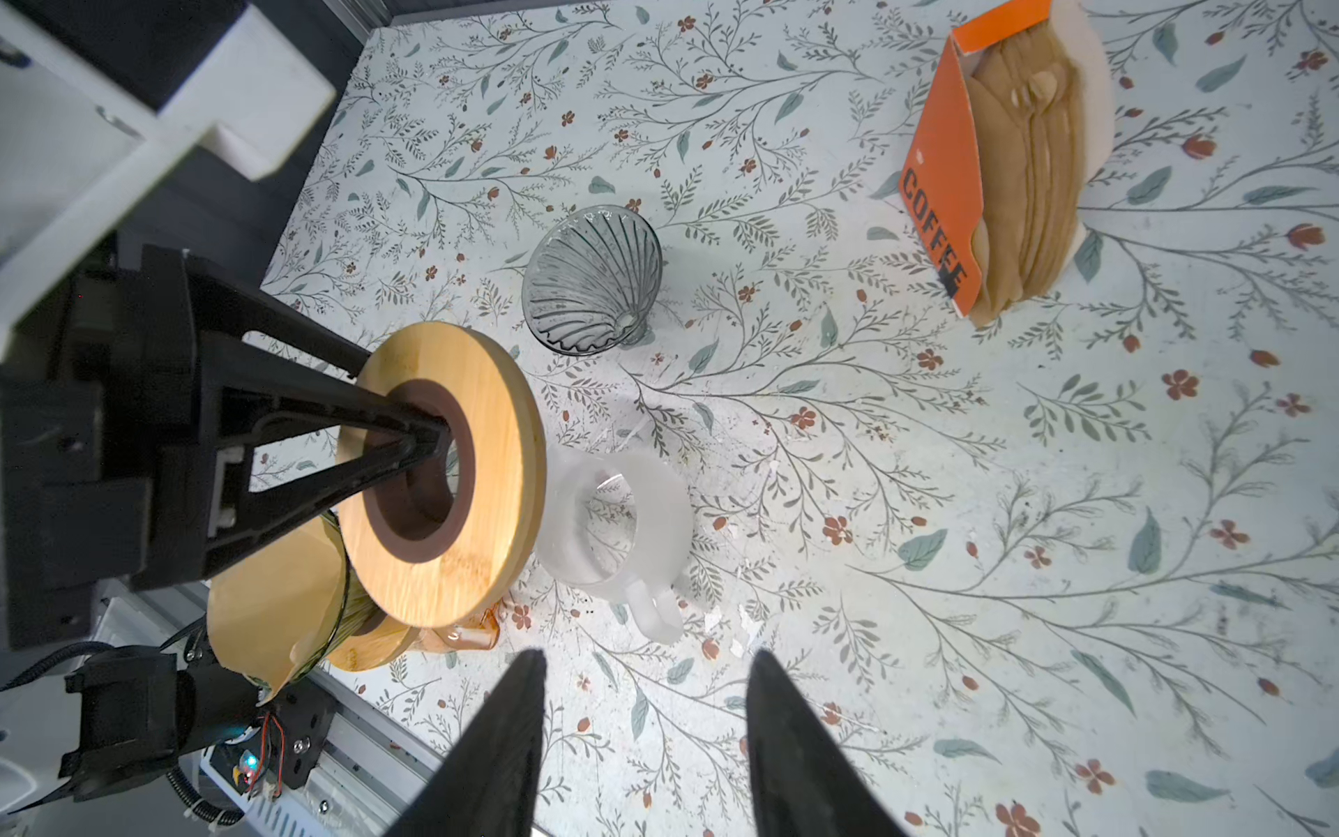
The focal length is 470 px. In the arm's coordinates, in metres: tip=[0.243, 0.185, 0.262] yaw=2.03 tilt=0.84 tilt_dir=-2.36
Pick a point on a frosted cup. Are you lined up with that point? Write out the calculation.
Frosted cup: at (616, 527)
Spot straight below the gripper: (768, 602)
Offset right in the image ≈ -0.112 m
Offset up in the image ≈ 0.051 m
Image right, in the arm's axes = (cos(yaw), sin(yaw)) = (cos(2.03), sin(2.03)) = (-0.443, 0.896)
Image up, in the arm's axes = (-sin(yaw), cos(yaw)) = (-0.896, -0.443)
Move = offset right × image right + offset up × image up = -0.112 × (-0.443, 0.896) + 0.051 × (-0.896, -0.443) = (0.004, -0.123) m
Target = tip + move = (0.243, 0.185) + (0.004, -0.123) = (0.247, 0.062) m
Length of the move = √(0.004² + (-0.123)²) = 0.123 m
Lined up (within 0.02 m)? 0.123 ≥ 0.02, so no
